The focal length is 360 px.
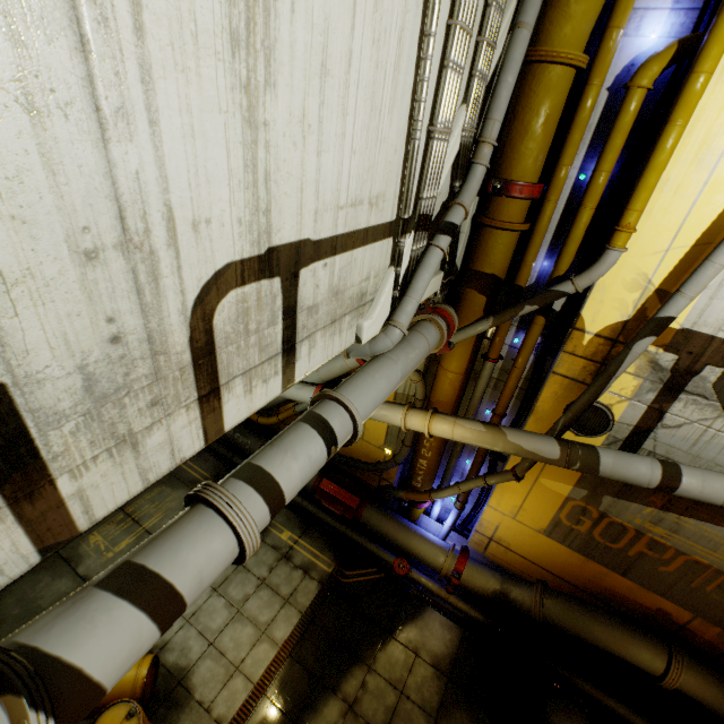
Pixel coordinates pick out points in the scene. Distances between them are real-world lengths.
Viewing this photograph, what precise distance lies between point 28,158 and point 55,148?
102 millimetres

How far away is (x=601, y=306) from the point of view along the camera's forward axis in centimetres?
601

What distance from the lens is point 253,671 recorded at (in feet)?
24.0

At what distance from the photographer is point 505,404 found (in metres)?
7.68

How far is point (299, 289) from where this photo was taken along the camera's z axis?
300 centimetres

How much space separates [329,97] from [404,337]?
301cm

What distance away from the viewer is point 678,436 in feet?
20.4

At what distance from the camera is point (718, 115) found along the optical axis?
452 centimetres

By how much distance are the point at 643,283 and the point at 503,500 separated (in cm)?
557

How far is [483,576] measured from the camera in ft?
28.3

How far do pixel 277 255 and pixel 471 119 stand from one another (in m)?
3.53

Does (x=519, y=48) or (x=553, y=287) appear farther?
(x=553, y=287)

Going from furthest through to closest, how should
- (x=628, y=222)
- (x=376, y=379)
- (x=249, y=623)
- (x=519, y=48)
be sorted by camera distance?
(x=249, y=623) → (x=628, y=222) → (x=519, y=48) → (x=376, y=379)

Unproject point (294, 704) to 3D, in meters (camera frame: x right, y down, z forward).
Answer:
(-1.30, 6.59, 6.97)

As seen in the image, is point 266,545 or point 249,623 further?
point 266,545

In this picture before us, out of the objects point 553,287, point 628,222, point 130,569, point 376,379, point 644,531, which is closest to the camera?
point 130,569

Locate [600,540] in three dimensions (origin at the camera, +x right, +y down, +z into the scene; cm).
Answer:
(513, 384, 780)

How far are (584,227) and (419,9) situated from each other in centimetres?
419

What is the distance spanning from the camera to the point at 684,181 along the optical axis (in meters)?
4.91

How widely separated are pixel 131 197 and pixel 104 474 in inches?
59.8

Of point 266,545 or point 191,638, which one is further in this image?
point 266,545

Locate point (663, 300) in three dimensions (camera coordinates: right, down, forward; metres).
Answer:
(4.63, -0.95, 5.55)

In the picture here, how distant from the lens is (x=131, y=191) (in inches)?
65.0
